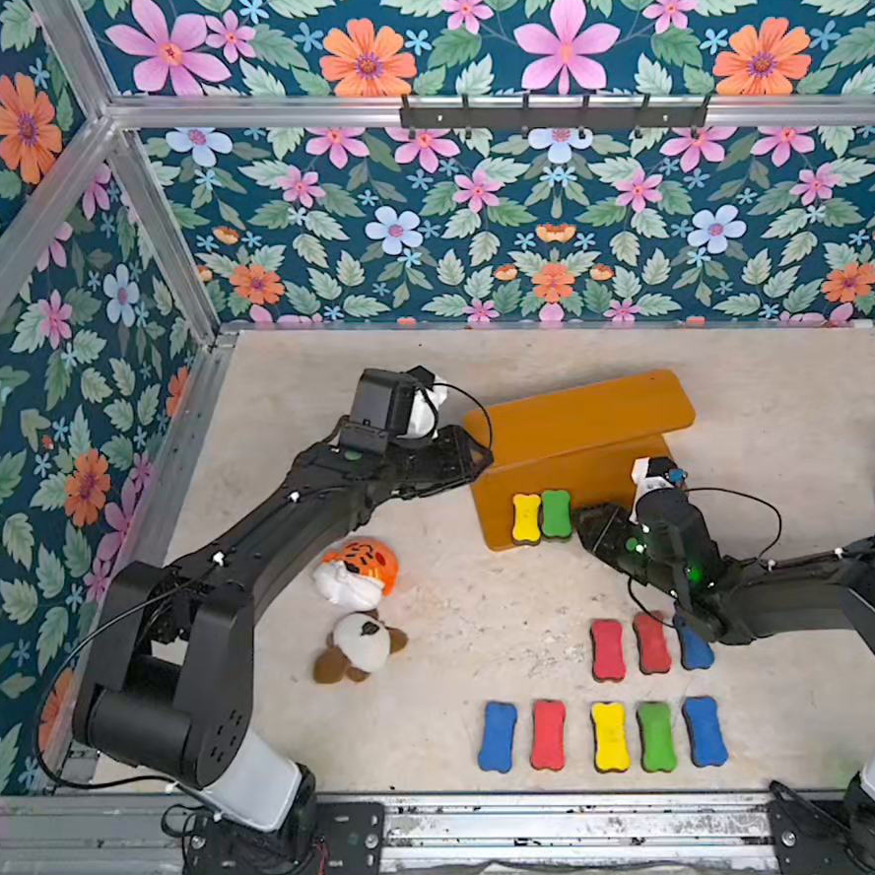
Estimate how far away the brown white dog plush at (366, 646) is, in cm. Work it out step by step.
Opposite edges: (328, 646), (405, 646)
Real size ≈ 9.1 cm
Size in the image = 405 - 328 = 77 px
Focal length ≈ 720 px
Distance = focal length · real size / size in the image = 720 · 9.1 / 77 = 85.1 cm
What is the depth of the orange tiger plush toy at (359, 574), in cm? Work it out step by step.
Opposite edges: (332, 601), (386, 547)
Real size ≈ 9.0 cm
Size in the image = √((386 - 332)² + (601 - 547)²) = 76 px
Distance = focal length · real size / size in the image = 720 · 9.0 / 76 = 85.3 cm
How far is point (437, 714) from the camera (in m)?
0.84
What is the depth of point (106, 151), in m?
0.94
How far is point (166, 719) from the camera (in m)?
0.45
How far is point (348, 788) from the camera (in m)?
0.79
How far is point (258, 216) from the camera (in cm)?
109.7
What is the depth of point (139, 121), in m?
0.96
